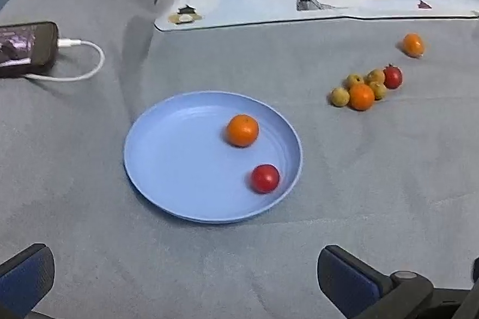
**From the camera's view, does putting your hand on the left side of the phone at x=10, y=50 and pushing move the phone at x=10, y=50 toward the red tomato at x=265, y=176?**
yes

**Suppose the red tomato at x=265, y=176 gets carried past the phone at x=10, y=50 to its far side. Would it go right or left across the image?**
left

**Which side of the photo, bottom or top, should a crop start from so that the red tomato at x=265, y=176 disappears before the phone at x=10, y=50?**
bottom

